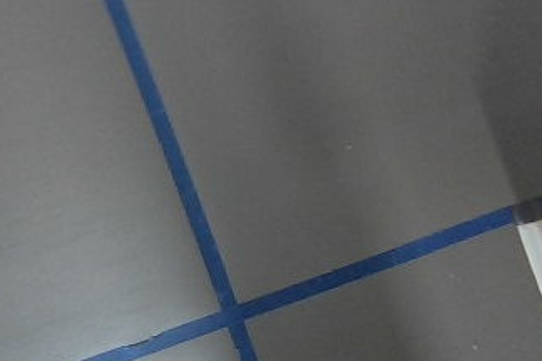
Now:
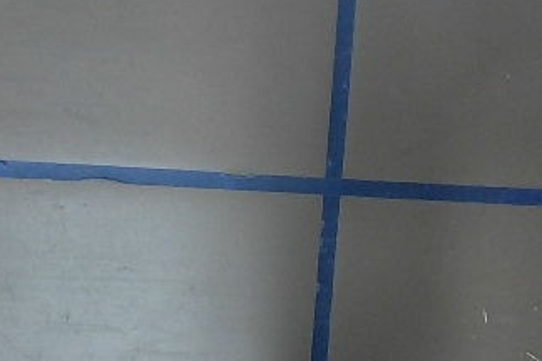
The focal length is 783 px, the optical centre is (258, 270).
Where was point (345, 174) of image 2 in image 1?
[239, 299]
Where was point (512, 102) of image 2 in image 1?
[366, 168]
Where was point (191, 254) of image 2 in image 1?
out of view
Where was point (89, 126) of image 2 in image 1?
out of view
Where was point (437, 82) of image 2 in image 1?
[286, 180]
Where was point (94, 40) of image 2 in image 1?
out of view
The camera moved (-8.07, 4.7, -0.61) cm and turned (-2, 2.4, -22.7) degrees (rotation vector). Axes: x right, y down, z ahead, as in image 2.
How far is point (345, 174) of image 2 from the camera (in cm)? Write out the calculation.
In image 1: (239, 299)
Lens distortion: small
With the camera's turn undone = (239, 299) rotated by (2, -2.4, 22.7) degrees = (203, 256)
Shift in x = 203 - 345 = -142 px
Pixels from centre = 203 - 258 = -55 px
Depth = (focal length · move right - pixels from centre · move ahead) / shift = (783 · (-8.07) - (-55) · (-0.61)) / (-142) = (-6318.81 - 33.55) / (-142) = -6352.36 / (-142) = 44.7 cm
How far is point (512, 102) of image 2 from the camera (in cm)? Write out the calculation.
In image 1: (366, 168)
Lens distortion: small
With the camera's turn undone = (366, 168) rotated by (2, -2.4, 22.7) degrees = (370, 185)
Shift in x = 370 - 512 = -142 px
Pixels from centre = 370 - 258 = 112 px
Depth = (focal length · move right - pixels from centre · move ahead) / shift = (783 · (-8.07) - 112 · (-0.61)) / (-142) = (-6318.81 - (-68.32)) / (-142) = -6250.49 / (-142) = 44.0 cm
